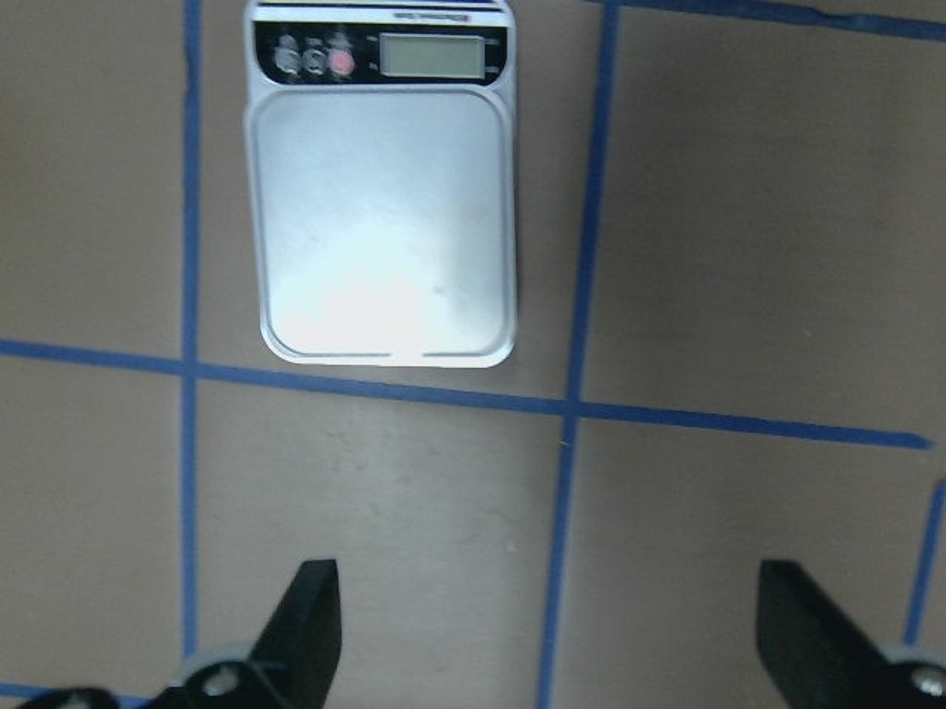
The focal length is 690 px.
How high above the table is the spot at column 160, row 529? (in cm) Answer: It's 0.0 centimeters up.
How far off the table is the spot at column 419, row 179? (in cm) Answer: It's 3.0 centimeters up.
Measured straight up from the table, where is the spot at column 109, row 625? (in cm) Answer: Its height is 0.0 centimeters.
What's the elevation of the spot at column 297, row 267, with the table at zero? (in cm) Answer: It's 3.5 centimeters up.
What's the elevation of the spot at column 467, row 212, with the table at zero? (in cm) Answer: It's 3.1 centimeters up.
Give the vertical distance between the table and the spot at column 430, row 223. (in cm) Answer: It's 3.1 centimeters up.
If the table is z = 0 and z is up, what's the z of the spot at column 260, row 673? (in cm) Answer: It's 33.4 centimeters up.
